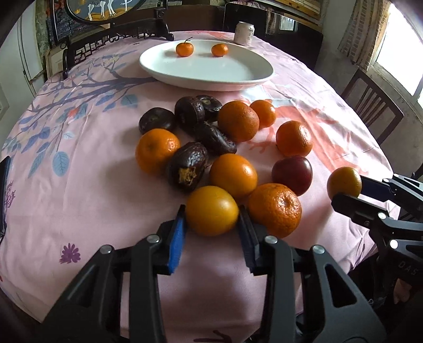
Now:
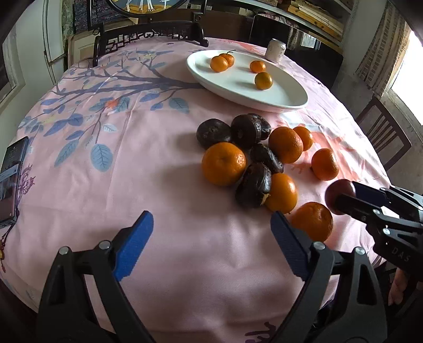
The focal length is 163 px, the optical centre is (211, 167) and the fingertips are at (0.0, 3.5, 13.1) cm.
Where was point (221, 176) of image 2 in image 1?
[150, 164]
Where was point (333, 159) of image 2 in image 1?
[301, 132]
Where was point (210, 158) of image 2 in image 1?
[139, 148]
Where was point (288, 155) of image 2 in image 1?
[238, 131]
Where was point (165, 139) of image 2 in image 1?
[112, 137]
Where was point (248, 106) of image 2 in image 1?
[201, 89]
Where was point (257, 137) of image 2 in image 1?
[198, 117]
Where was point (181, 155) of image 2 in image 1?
[125, 149]
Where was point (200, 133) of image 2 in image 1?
[140, 125]
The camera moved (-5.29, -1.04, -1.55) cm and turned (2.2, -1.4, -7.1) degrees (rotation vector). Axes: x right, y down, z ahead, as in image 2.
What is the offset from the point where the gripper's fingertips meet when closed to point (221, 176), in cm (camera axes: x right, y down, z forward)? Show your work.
Same point in image 1: (150, 164)
Lens distortion: small
Without the rotation = (150, 164) rotated by (-2.2, 1.4, 7.1) degrees = (155, 163)
Parallax in x = 155 − 221 = -66 px
Pixels from centre = 155 − 211 = -56 px
Depth = (focal length × move right − pixels from centre × move ahead) ÷ parallax = (163 × (-5.29) − (-56) × (-1.55)) ÷ (-66) = (-862.27 − 86.8) ÷ (-66) = -949.07 ÷ (-66) = 14.4 cm
Right of the camera = (x − centre x) × depth ÷ focal length = (221 − 211) × 14.4 ÷ 163 = 0.9 cm
Down from the camera = (y − centre y) × depth ÷ focal length = (176 − 167) × 14.4 ÷ 163 = 0.8 cm
From the fingertips = (right, down, depth) − fingertips = (0.9, 0.8, 14.4) − (0.0, 3.5, 13.1) = (0.9, -2.7, 1.3) cm
Is that point where the fingertips would close? no
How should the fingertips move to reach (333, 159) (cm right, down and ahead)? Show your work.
Same point in image 1: (301, 132)
Lens distortion: too large to triangulate
Depth by eye ≈ 16.5 cm
Right of the camera ≈ 15.5 cm
Down from the camera ≈ -1.0 cm
From the fingertips = (right, down, depth) − fingertips = (15.5, -1.0, 16.5) − (0.0, 3.5, 13.1) = (15.5, -4.5, 3.4) cm
Is that point where the fingertips would close? no
